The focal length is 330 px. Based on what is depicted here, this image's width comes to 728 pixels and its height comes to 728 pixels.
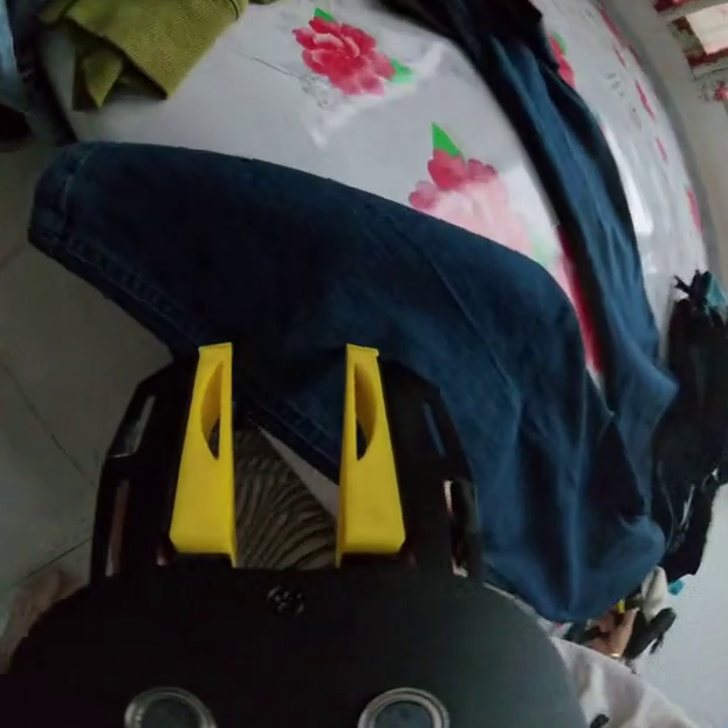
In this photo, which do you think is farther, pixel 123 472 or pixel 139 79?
pixel 139 79

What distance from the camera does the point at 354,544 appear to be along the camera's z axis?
0.210 ft

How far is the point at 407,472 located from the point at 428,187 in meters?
0.187

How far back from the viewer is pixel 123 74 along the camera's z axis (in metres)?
0.096

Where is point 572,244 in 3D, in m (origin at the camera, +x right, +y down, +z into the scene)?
(0.210, -0.111, 0.282)

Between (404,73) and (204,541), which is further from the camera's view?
(404,73)

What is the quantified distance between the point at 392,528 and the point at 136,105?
0.217 metres

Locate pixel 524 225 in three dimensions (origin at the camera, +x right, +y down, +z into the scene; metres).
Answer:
(0.138, -0.110, 0.247)

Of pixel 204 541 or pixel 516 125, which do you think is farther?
pixel 516 125

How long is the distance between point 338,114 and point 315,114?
0.052ft

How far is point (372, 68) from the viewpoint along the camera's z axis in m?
0.175

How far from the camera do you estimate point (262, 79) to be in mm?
141

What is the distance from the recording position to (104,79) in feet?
0.297

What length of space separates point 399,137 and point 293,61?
8.5 cm

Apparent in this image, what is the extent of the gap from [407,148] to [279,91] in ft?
0.293

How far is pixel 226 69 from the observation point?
0.427ft

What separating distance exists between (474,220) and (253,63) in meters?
0.179

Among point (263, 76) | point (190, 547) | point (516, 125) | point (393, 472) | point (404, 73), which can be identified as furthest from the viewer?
point (516, 125)

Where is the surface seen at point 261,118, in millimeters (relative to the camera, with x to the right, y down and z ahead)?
(-50, -135, 144)

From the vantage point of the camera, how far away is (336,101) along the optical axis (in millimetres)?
164

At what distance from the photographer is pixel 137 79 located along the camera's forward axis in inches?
4.02

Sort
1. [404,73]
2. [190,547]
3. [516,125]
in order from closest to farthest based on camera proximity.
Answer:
[190,547] < [404,73] < [516,125]

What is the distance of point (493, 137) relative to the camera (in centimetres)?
23.0
